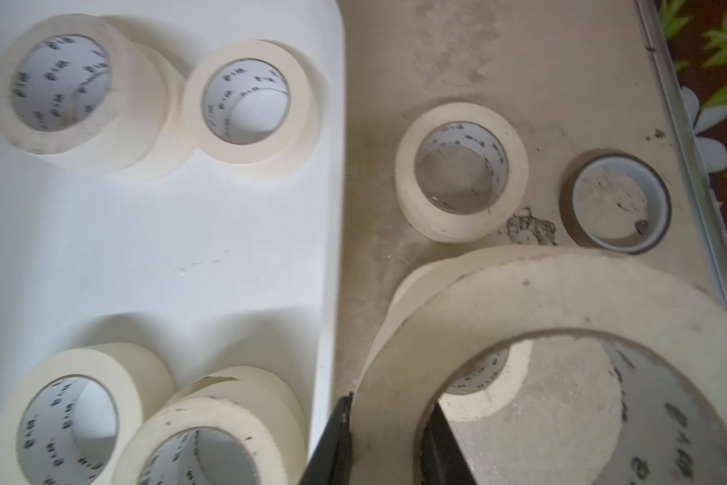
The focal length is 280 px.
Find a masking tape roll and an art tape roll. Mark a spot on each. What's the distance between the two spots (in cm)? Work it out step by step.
Masking tape roll: pixel (460, 124), depth ≈ 25.3 cm
Art tape roll: pixel (248, 100), depth ≈ 29.7 cm
Difference across the image ≈ 21.6 cm
Depth difference = 29.7 - 25.3 = 4.4 cm
Total distance = √(difference across the image² + depth difference²) = √(21.6² + 4.4²) = 22.0 cm
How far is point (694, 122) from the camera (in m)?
0.333
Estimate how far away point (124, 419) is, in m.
0.215
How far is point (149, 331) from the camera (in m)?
0.262
